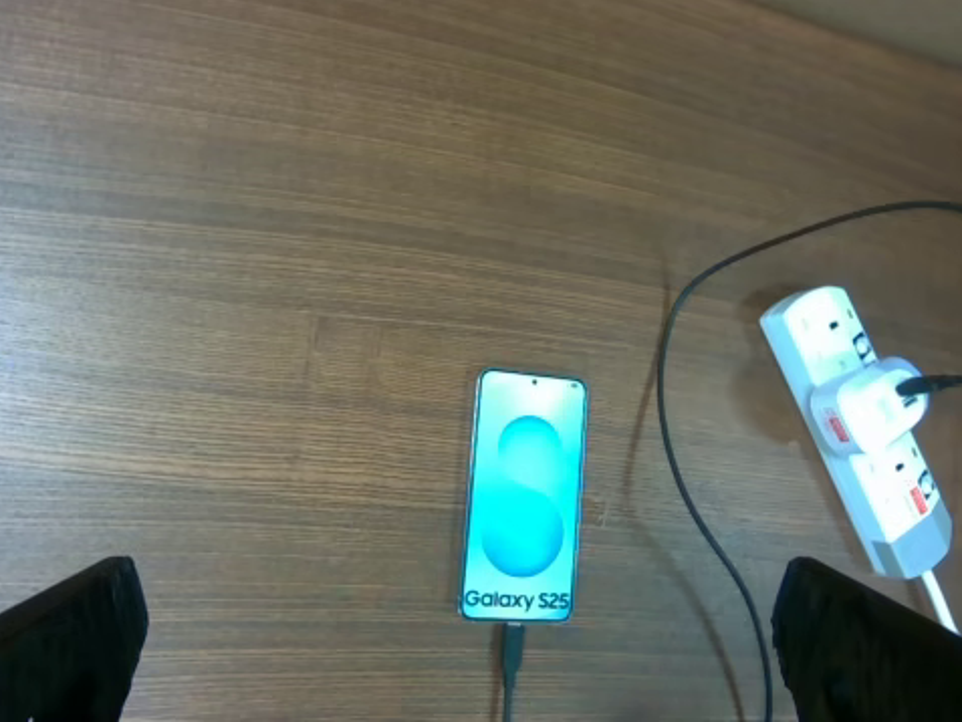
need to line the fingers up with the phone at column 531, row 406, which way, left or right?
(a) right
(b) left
a
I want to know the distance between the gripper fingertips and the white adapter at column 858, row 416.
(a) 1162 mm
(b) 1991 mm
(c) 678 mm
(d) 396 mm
d
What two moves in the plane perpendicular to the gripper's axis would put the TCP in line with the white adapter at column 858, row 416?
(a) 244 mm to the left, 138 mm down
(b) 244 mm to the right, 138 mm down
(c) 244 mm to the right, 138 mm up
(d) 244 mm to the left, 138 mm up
b
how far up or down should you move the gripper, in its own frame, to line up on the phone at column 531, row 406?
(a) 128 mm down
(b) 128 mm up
a
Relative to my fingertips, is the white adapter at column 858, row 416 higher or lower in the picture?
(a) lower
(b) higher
b
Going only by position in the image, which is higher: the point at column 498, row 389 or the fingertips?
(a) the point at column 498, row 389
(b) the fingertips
a
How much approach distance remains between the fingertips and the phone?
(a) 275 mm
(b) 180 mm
a
